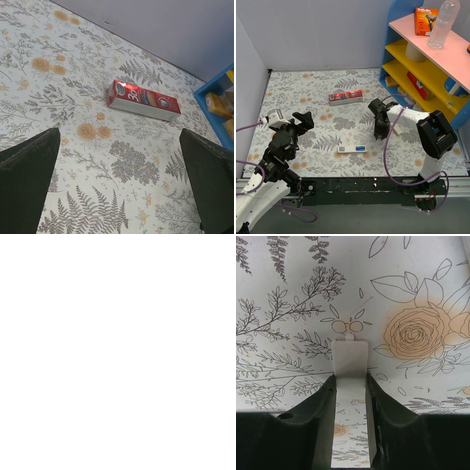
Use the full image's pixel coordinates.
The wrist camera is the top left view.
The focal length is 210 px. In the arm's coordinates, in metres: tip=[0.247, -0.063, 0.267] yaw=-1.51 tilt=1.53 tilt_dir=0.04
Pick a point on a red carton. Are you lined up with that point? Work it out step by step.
Red carton: pixel (143, 101)
Where the gripper would land, going straight down: (39, 203)
Gap right in the image ≈ 0.178 m
Gap up in the image ≈ 0.246 m
Image right, in the arm's axes = (cos(yaw), sin(yaw)) = (cos(-1.51), sin(-1.51)) = (0.061, -0.998)
Image up, in the arm's axes = (-sin(yaw), cos(yaw)) = (0.998, 0.061)
Move = gap right * image right + gap up * image up = 0.178 * (0.061, -0.998) + 0.246 * (0.998, 0.061) = (0.256, -0.163) m
Goal = tip + move = (0.247, -0.063) + (0.256, -0.163) = (0.503, -0.226) m
Distance to move = sqrt(0.256^2 + (-0.163)^2) = 0.303 m
Lined up (within 0.02 m)? 0.303 >= 0.02, so no
